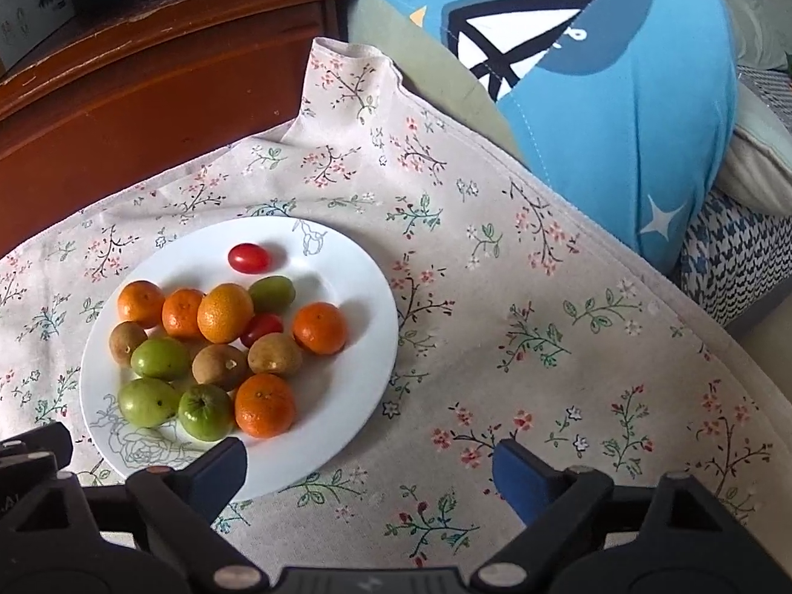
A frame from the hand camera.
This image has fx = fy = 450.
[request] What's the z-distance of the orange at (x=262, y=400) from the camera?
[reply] 21.5 centimetres
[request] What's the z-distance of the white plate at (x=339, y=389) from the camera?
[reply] 24.0 centimetres
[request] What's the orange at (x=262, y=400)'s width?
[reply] 3.0 centimetres
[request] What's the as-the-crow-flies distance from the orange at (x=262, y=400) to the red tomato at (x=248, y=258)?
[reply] 11.3 centimetres
